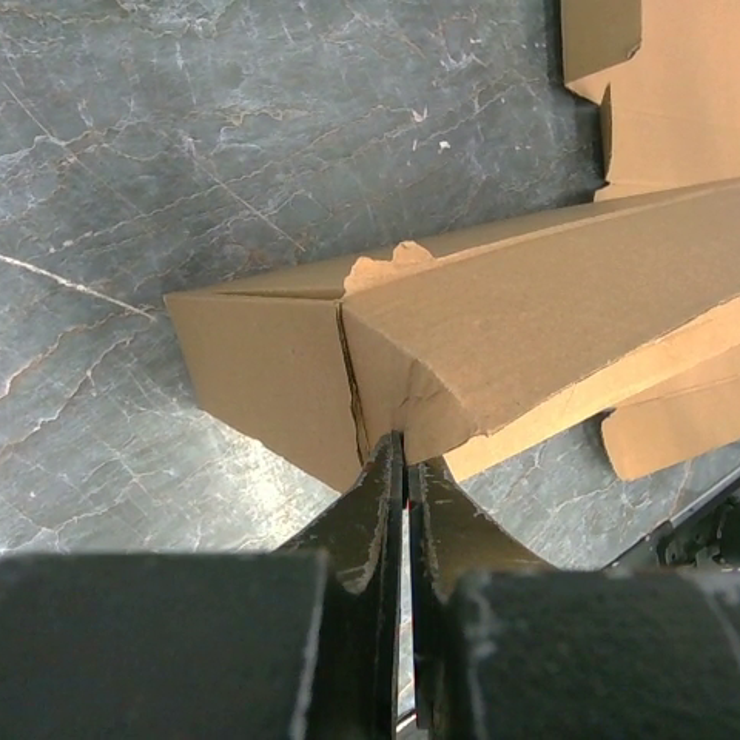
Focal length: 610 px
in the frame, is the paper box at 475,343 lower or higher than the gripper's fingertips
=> higher
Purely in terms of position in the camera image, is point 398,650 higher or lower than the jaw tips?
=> lower
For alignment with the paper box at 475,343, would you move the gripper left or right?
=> right
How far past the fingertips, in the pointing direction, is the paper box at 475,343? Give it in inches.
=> 0.5 in
